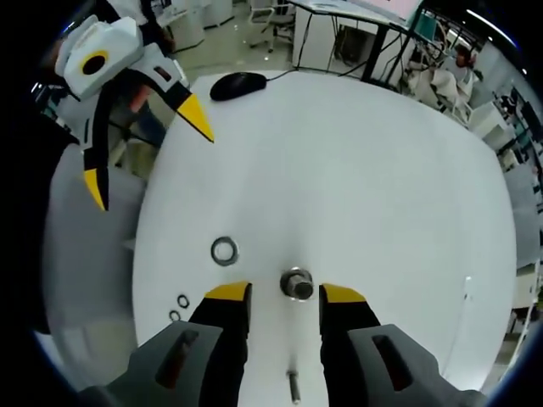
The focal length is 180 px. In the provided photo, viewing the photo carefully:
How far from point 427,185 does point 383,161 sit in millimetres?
100

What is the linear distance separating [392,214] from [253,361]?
0.268 m

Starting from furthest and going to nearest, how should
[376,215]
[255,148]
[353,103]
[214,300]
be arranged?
[353,103], [255,148], [376,215], [214,300]

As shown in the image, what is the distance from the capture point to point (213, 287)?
0.623 ft

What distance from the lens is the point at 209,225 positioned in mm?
213

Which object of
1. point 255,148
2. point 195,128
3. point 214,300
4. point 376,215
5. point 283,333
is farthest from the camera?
point 255,148

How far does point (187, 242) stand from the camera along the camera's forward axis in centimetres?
20.6

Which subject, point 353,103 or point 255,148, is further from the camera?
point 353,103

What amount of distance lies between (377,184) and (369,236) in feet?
0.257

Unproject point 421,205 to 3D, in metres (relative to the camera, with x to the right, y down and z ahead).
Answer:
(0.228, -0.003, 0.221)

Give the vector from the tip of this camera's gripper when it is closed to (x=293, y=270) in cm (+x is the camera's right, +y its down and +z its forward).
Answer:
(1.4, 0.9, 6.8)

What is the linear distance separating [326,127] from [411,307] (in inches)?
12.00

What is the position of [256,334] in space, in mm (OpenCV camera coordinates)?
(-25, 148, 172)

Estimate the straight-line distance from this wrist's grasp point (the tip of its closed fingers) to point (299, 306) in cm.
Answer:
8.0

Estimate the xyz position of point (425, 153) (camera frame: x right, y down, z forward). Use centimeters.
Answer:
(28.9, -10.7, 25.3)

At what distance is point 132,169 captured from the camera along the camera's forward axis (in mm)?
1059

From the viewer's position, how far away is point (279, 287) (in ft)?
0.624

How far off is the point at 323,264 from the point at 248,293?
0.130 m

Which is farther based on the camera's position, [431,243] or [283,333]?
[431,243]

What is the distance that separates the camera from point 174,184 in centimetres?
23.1

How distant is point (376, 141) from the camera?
25.5 cm

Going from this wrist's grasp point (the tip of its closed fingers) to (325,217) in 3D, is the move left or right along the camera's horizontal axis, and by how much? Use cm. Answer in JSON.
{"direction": "right", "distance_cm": 5.4}

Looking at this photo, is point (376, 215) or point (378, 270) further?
point (376, 215)

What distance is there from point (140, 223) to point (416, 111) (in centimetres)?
60.2

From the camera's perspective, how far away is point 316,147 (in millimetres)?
247

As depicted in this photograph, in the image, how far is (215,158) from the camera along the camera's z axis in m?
0.243

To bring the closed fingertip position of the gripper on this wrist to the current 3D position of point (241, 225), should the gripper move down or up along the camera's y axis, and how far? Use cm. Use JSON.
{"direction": "up", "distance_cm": 4.1}
